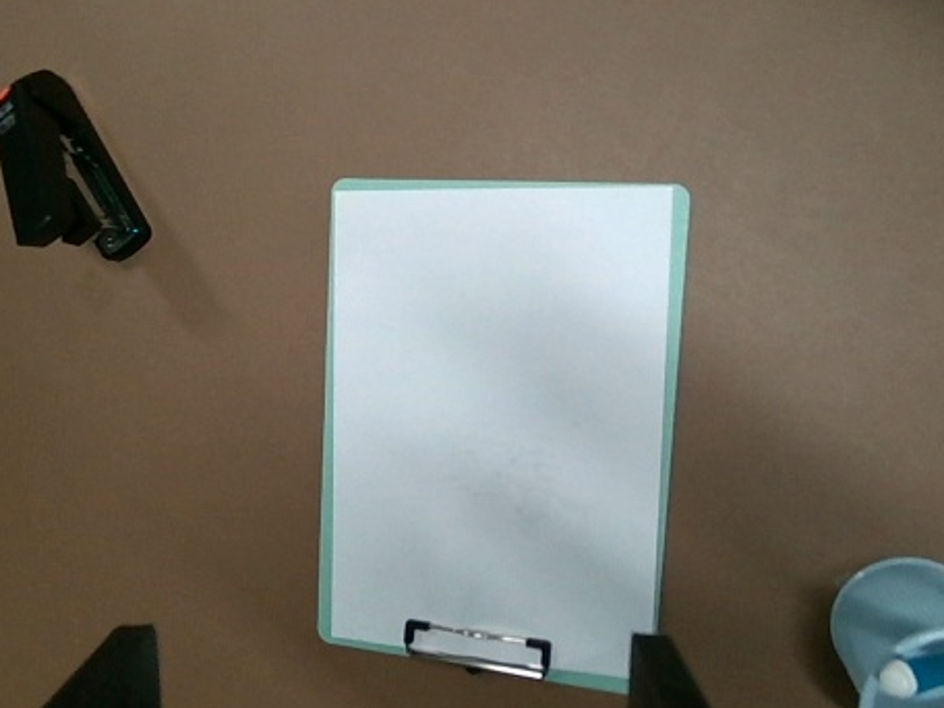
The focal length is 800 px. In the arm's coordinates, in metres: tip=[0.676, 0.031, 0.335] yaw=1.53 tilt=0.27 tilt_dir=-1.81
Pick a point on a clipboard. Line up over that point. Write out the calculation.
Clipboard: at (502, 355)
Where the gripper would land: (578, 422)
Gap right in the picture: about -0.048 m
Gap up in the picture: about 0.041 m
Picture right, in the arm's axes = (cos(yaw), sin(yaw)) = (cos(1.53), sin(1.53)) = (0.041, 0.999)
Picture up, in the arm's axes = (-sin(yaw), cos(yaw)) = (-0.999, 0.041)
Move = gap right * picture right + gap up * picture up = -0.048 * (0.041, 0.999) + 0.041 * (-0.999, 0.041) = (-0.043, -0.046) m
Goal = tip + move = (0.676, 0.031) + (-0.043, -0.046) = (0.633, -0.015) m
Distance to move = sqrt((-0.043)^2 + (-0.046)^2) = 0.063 m
Lined up to begin with (within 0.02 m)? 0.063 >= 0.02, so no
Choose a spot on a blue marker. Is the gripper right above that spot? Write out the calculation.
Blue marker: at (907, 677)
Where the gripper would land: (578, 422)
Gap right in the picture: about 0.154 m
Gap up in the picture: about -0.091 m
Picture right, in the arm's axes = (cos(yaw), sin(yaw)) = (cos(1.53), sin(1.53)) = (0.041, 0.999)
Picture up, in the arm's axes = (-sin(yaw), cos(yaw)) = (-0.999, 0.041)
Move = gap right * picture right + gap up * picture up = 0.154 * (0.041, 0.999) + (-0.091) * (-0.999, 0.041) = (0.097, 0.150) m
Goal = tip + move = (0.676, 0.031) + (0.097, 0.150) = (0.773, 0.181) m
Distance to move = sqrt(0.097^2 + 0.150^2) = 0.179 m
Lined up (within 0.02 m)? 0.179 >= 0.02, so no
